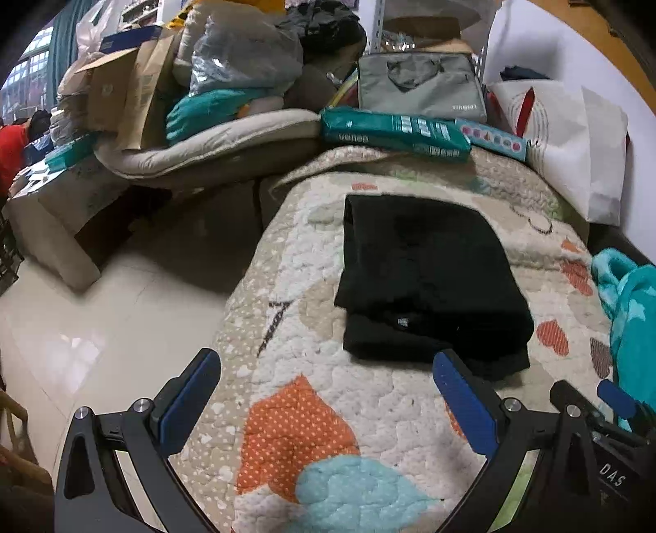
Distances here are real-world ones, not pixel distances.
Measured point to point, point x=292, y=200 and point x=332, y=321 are 259 millimetres apart.
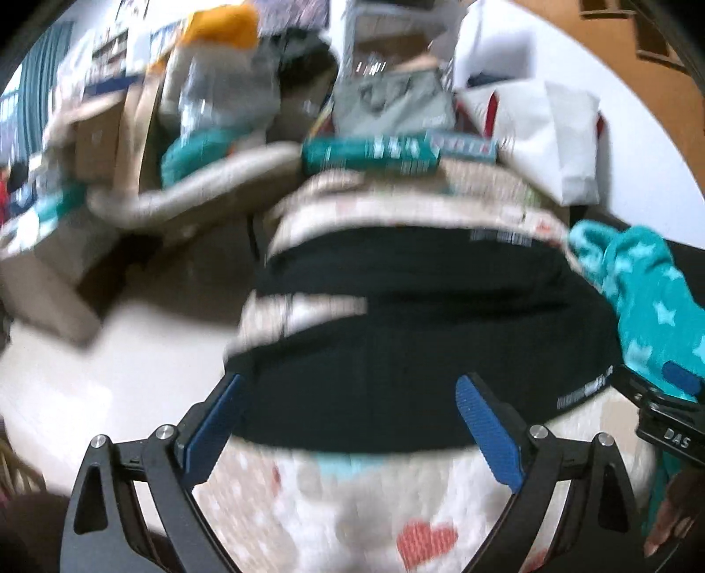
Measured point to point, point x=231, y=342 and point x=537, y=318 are 735 millimetres apart.
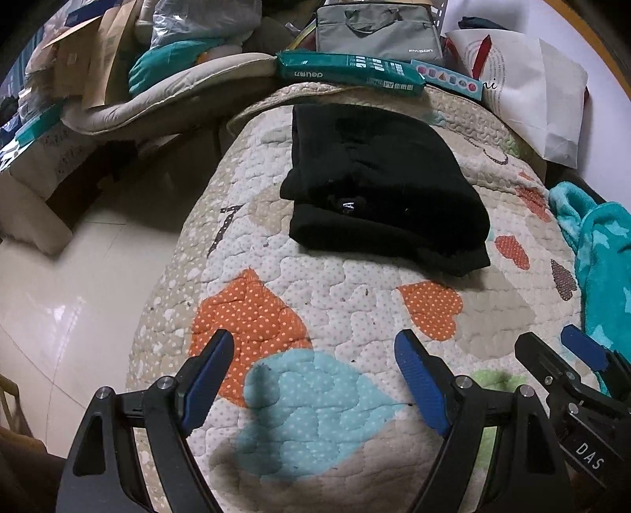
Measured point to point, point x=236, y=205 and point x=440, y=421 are 236 millimetres apart.
